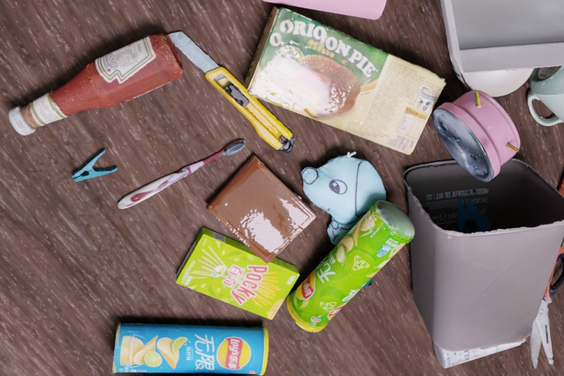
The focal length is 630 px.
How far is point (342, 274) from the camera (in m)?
0.849
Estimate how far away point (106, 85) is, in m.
0.717
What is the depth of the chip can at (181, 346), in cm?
90.5
